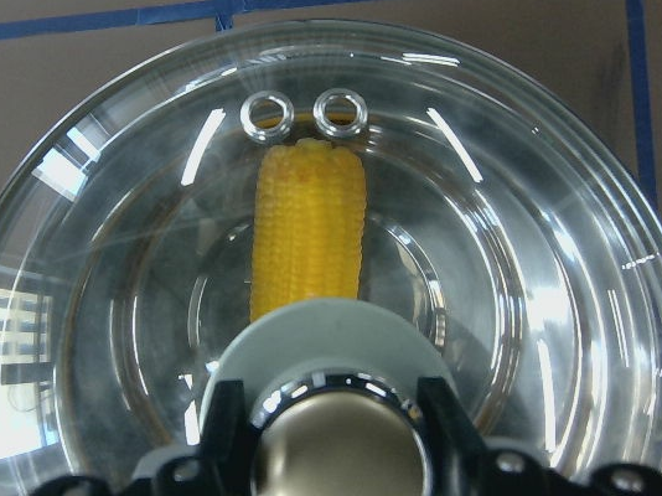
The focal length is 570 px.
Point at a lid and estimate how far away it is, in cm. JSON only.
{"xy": [464, 254], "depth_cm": 26.3}
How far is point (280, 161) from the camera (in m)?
0.25
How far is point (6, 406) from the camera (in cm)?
20.6
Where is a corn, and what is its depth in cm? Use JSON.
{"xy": [310, 186], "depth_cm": 24.4}
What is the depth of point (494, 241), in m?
0.25
